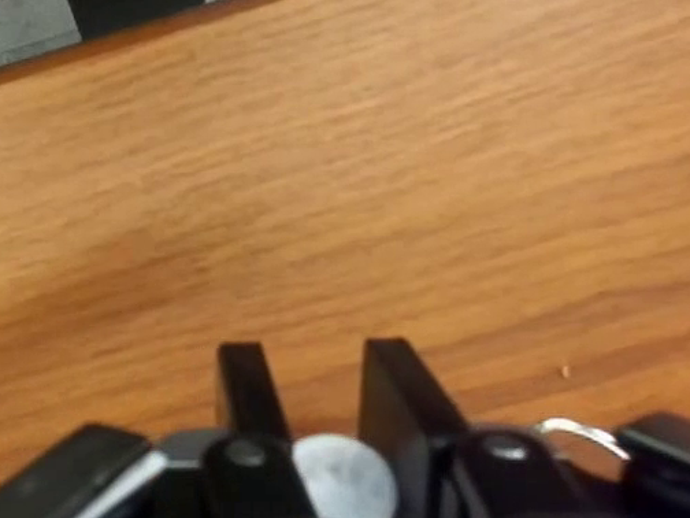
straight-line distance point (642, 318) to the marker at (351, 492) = 0.12 meters
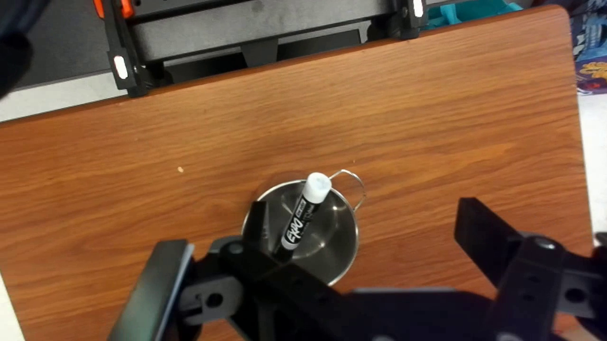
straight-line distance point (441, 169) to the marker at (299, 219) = 0.16 meters
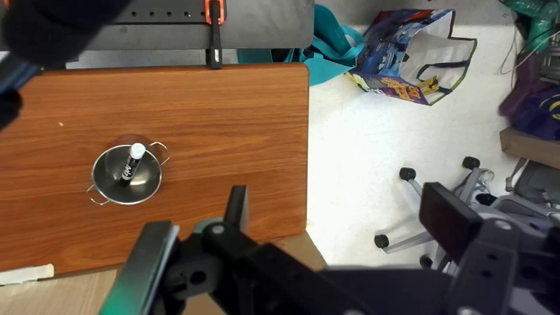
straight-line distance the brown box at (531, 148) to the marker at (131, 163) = 1.76 meters
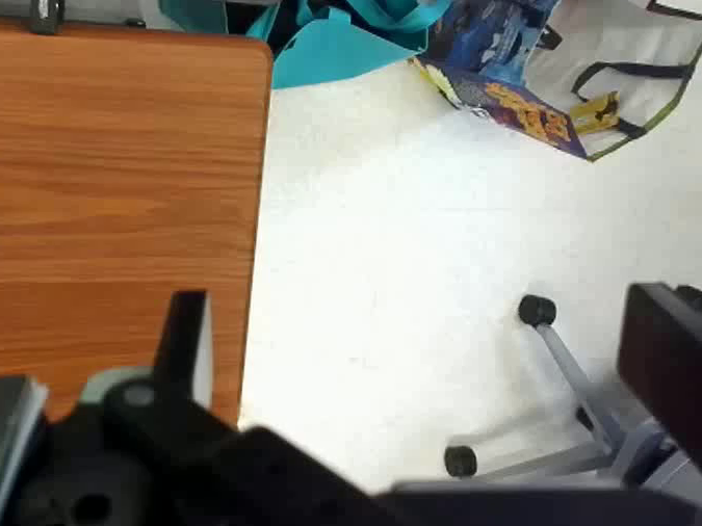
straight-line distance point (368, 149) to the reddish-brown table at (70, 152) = 0.87 meters
